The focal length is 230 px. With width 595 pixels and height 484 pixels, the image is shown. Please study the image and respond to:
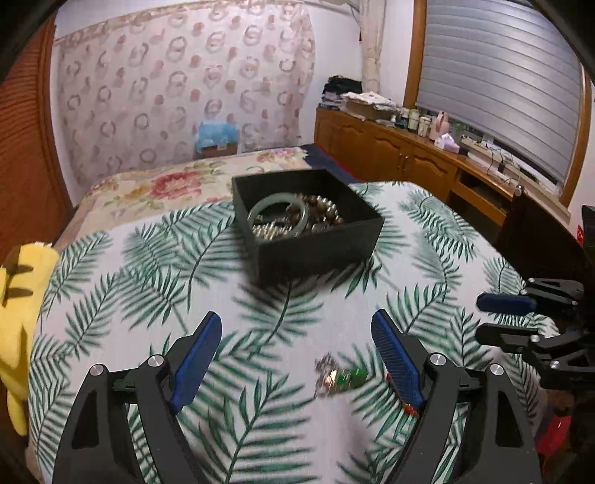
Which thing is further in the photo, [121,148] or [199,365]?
[121,148]

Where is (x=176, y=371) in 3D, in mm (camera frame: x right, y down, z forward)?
(-44, 43, 67)

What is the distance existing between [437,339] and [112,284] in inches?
13.44

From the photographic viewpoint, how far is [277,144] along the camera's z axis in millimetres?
2010

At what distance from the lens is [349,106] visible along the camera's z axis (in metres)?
1.588

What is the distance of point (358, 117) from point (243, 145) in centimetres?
104.6

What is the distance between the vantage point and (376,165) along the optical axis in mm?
1540

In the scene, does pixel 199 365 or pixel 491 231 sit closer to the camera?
pixel 199 365

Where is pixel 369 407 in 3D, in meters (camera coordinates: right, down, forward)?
(0.053, 0.113, 0.134)

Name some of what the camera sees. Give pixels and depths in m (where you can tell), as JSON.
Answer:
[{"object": "black open box", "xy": [316, 257], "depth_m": 0.209}, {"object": "yellow plush toy", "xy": [18, 298]}, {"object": "pale green bangle", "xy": [277, 214]}]

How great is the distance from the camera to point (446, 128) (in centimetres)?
115.0

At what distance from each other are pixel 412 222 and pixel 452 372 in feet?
0.994

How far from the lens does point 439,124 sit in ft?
3.783

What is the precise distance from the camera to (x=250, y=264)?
23.2cm

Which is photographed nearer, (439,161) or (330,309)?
(330,309)

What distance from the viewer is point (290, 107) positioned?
5.970ft

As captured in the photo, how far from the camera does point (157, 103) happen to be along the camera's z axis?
4.245 ft

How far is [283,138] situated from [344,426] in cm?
223.8
